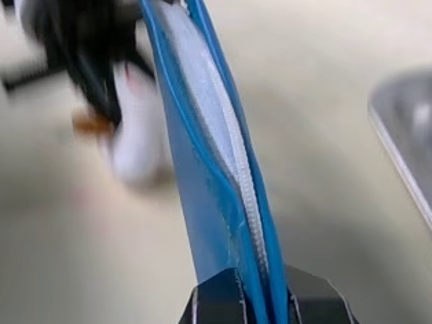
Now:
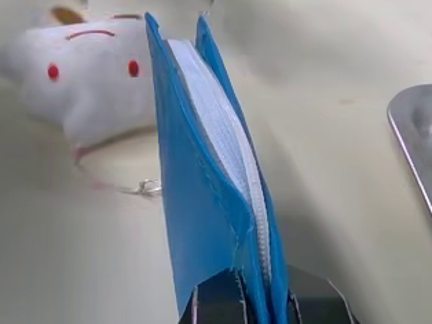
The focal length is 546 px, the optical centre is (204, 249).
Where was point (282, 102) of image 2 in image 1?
[268, 116]
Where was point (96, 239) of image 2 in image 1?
[101, 277]
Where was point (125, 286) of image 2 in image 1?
[131, 317]
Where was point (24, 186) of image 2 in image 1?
[31, 238]
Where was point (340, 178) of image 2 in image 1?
[329, 180]
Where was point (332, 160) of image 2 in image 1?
[320, 164]
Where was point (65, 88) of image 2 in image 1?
moved
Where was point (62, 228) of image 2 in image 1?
[69, 271]
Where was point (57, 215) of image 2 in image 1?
[63, 261]
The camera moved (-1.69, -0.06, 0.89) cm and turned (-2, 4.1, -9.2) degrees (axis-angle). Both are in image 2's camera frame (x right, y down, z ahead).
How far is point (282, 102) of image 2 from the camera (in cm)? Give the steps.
In image 1: (268, 116)
Lens distortion: small
Corrected for the turn = (268, 116) rotated by (2, -4.1, 9.2) degrees = (251, 106)
Shift in x = 251 - 282 = -31 px
Pixels from centre = 251 - 204 = 47 px
Depth = (focal length · move right - pixels from centre · move ahead) / shift = (546 · (-1.69) - 47 · 0.89) / (-31) = (-922.74 - 41.83) / (-31) = -964.57 / (-31) = 31.1 cm
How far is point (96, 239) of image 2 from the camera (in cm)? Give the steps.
In image 1: (101, 277)
Lens distortion: small
Corrected for the turn = (101, 277) rotated by (2, -4.1, 9.2) degrees = (58, 238)
Shift in x = 58 - 96 = -38 px
Pixels from centre = 58 - 204 = -146 px
Depth = (focal length · move right - pixels from centre · move ahead) / shift = (546 · (-1.69) - (-146) · 0.89) / (-38) = (-922.74 - (-129.94)) / (-38) = -792.8 / (-38) = 20.9 cm
